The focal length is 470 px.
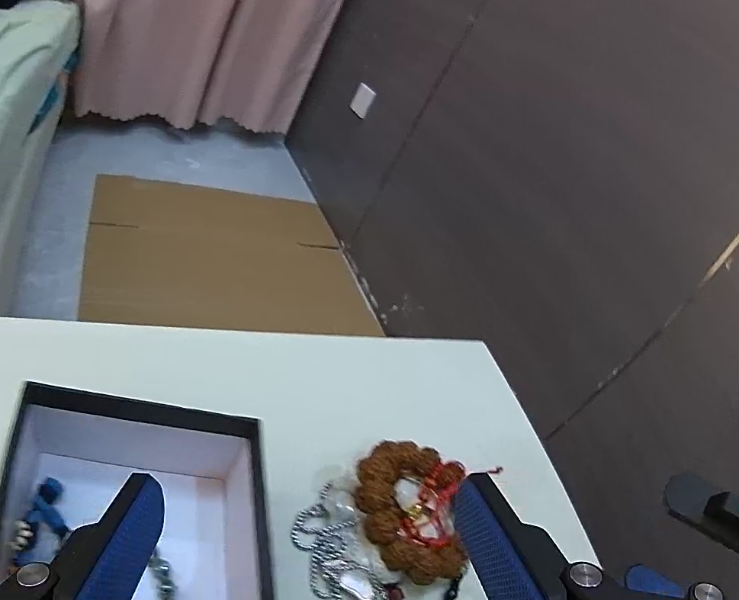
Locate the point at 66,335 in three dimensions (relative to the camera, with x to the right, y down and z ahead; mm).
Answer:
(-172, 17, 228)

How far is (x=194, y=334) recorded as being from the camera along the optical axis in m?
0.277

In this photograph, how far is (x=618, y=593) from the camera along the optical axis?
6.1cm

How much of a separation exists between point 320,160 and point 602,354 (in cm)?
106.3

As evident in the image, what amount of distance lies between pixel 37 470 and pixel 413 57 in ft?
3.848

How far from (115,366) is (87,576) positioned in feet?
0.646

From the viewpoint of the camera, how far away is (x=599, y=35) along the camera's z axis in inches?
25.62

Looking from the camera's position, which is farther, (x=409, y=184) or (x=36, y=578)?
(x=409, y=184)

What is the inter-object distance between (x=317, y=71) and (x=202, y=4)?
0.500 m

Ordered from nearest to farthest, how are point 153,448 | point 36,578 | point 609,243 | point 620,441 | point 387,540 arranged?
point 36,578
point 153,448
point 387,540
point 620,441
point 609,243

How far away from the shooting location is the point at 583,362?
26.43 inches

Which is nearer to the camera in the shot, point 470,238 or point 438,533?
point 438,533

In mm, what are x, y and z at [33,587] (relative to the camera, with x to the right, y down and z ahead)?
(-56, 48, 53)

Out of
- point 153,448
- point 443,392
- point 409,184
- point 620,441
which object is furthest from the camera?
point 409,184

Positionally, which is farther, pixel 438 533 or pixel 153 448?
pixel 438 533

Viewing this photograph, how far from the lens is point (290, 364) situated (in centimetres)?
29.7

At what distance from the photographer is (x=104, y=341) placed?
0.240m

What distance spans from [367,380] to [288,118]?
56.90 inches

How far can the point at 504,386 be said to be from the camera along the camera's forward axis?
383 mm

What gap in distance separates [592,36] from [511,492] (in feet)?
2.502

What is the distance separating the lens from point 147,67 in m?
1.144

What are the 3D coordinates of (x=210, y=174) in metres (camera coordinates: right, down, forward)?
(-0.456, -0.379, 1.297)

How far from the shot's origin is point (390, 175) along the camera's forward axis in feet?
3.708
